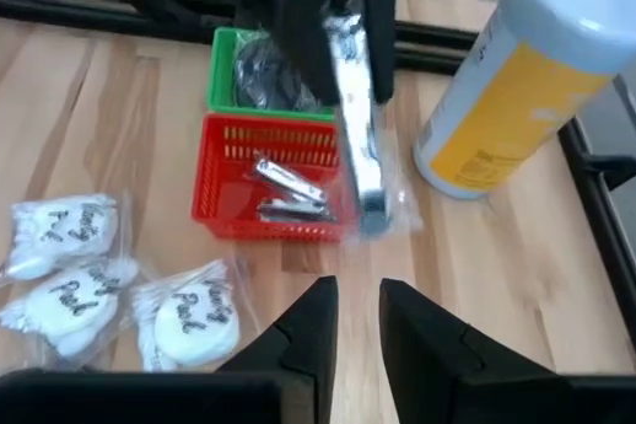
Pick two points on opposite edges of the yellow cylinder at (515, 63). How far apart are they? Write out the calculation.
Physical size ≈ 10.3 cm
Edges: (484, 29), (568, 120)
Apparent size = sqrt((568 - 484)^2 + (120 - 29)^2) = 124 px
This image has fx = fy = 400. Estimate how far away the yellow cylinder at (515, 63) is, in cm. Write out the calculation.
Depth = focal length * physical size / apparent size = 400 * 10.3 / 124 = 33.2 cm
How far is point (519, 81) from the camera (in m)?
0.31
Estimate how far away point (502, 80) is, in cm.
31.8
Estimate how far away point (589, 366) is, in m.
0.38
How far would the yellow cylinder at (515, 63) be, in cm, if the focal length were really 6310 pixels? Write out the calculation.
Depth = focal length * physical size / apparent size = 6310 * 10.3 / 124 = 524.1 cm
